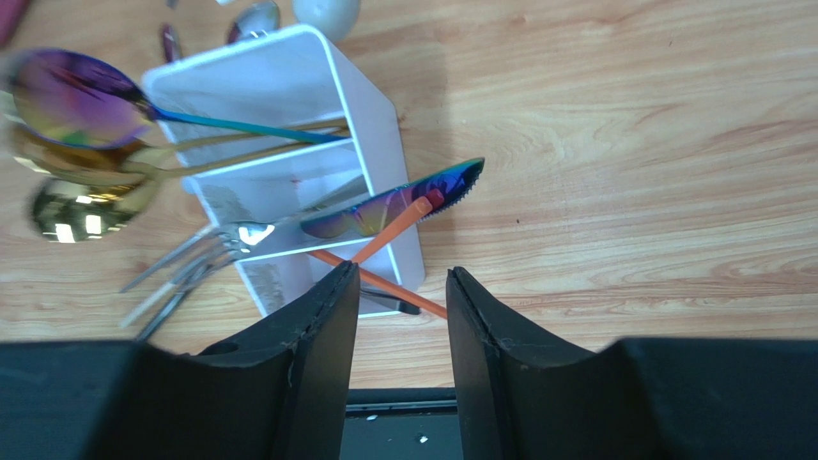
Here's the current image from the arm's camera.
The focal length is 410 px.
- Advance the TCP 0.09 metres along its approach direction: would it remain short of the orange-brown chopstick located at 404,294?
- Nope
